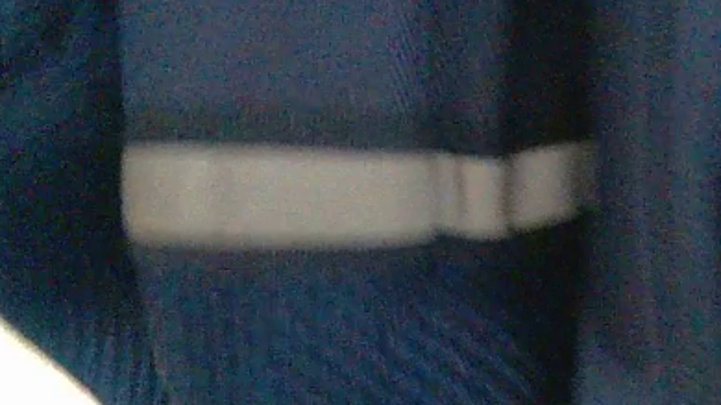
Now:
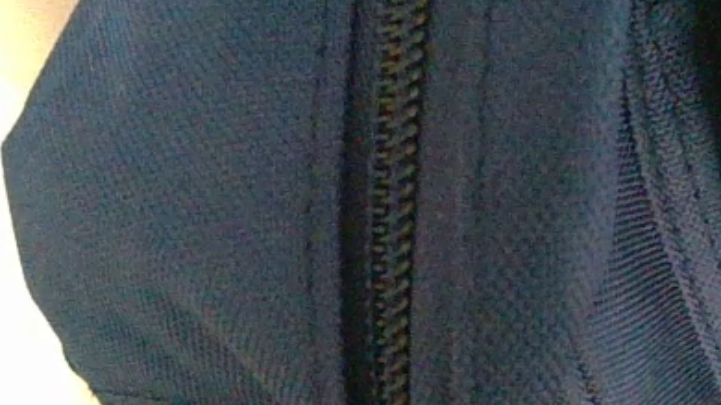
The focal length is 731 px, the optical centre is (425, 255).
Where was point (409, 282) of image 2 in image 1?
moved
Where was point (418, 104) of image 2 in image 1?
moved
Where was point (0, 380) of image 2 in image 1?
out of view
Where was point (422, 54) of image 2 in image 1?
moved
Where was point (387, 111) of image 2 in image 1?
moved
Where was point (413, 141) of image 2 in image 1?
moved
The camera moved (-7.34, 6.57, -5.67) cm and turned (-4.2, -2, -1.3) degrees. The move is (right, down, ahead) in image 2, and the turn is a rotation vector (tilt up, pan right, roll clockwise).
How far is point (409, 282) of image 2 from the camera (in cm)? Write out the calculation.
Match in image 1: it moved, so can't triangulate
Estimated depth: about 7.2 cm
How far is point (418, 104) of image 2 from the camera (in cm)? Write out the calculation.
Match in image 1: it moved, so can't triangulate
Estimated depth: about 6.9 cm
